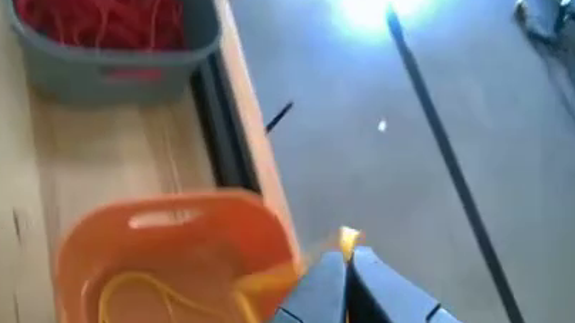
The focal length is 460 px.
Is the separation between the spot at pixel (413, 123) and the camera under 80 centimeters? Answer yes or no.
No.
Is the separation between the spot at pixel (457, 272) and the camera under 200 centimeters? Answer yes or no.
Yes.
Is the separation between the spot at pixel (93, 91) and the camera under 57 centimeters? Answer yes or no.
Yes.
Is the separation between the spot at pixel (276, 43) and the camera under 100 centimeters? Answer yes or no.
No.
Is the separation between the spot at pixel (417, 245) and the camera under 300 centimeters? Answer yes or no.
Yes.
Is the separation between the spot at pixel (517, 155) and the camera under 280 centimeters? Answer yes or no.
Yes.
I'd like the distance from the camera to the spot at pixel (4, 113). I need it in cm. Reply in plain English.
Looking through the camera, the spot at pixel (4, 113) is about 25 centimeters away.
